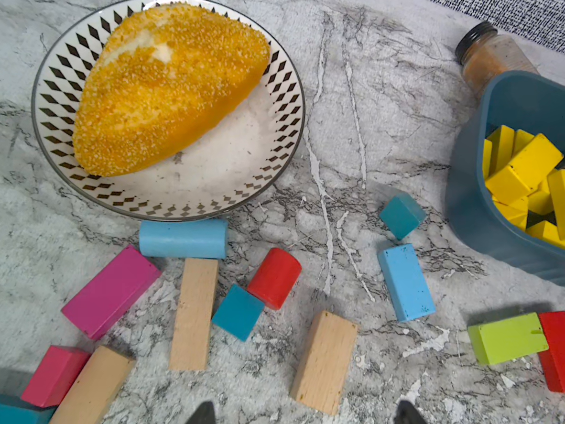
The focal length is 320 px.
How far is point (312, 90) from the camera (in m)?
0.324
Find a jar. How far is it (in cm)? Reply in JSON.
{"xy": [489, 54], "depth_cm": 32.7}
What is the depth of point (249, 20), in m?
0.288
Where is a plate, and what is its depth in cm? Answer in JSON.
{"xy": [234, 162], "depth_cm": 27.7}
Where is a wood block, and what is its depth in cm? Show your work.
Position in the image: (317, 387)
Edge pixels: (303, 355), (347, 369)
Size in the image = sqrt((347 - 303)^2 + (369 - 355)^2) = 46 px
Physical size ≈ 3.1 cm
Depth = focal length * physical size / size in the image = 320 * 3.1 / 46 = 21.6 cm
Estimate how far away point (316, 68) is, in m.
0.334
